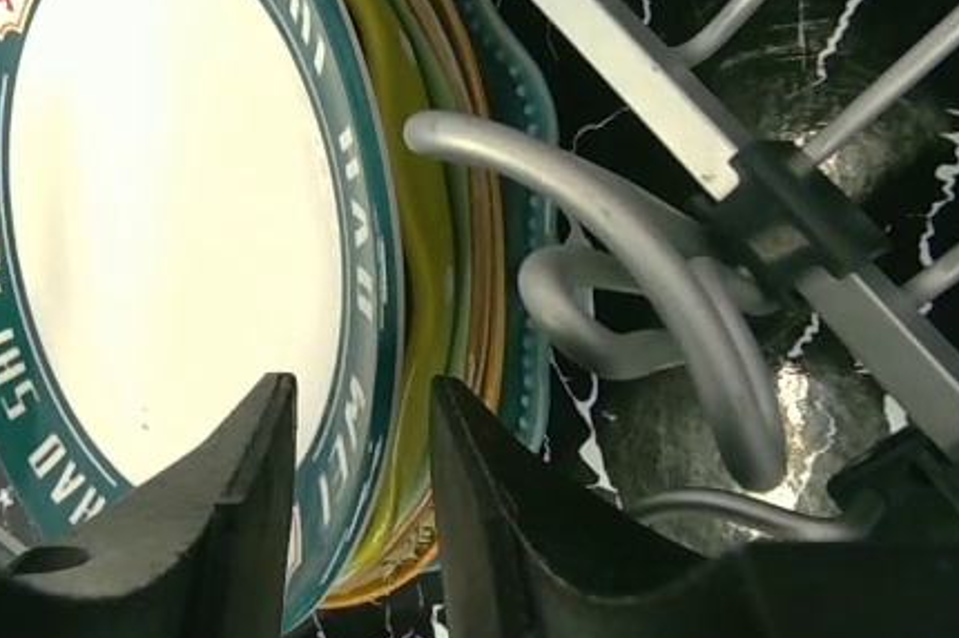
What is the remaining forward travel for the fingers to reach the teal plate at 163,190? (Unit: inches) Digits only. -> 3.2
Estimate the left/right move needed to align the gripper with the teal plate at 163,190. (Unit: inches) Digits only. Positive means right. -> -2.0
